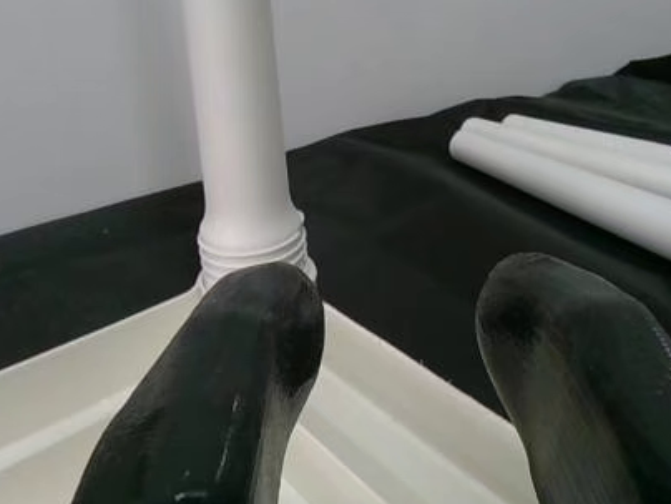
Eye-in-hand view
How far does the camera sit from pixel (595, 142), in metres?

About 0.476 metres.

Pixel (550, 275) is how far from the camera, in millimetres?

About 86 millimetres.

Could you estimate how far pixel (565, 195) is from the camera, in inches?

About 17.0 inches.

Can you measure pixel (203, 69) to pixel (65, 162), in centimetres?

About 19.4 centimetres.

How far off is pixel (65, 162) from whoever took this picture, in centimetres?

About 43.5 centimetres.

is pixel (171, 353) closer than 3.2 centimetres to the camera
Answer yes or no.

No.

